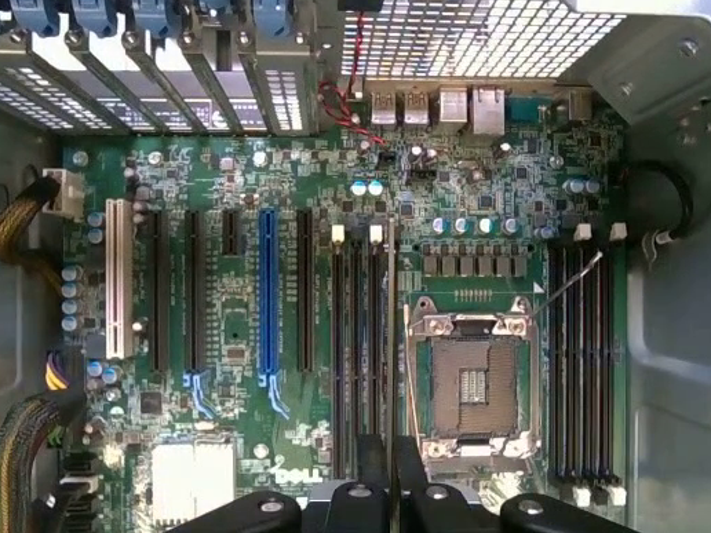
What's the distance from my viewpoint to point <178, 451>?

11.6 inches

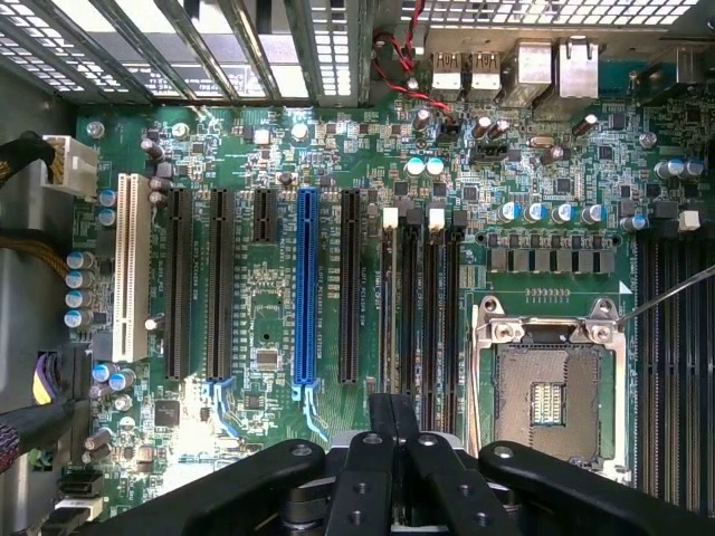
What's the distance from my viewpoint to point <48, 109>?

8.0 inches

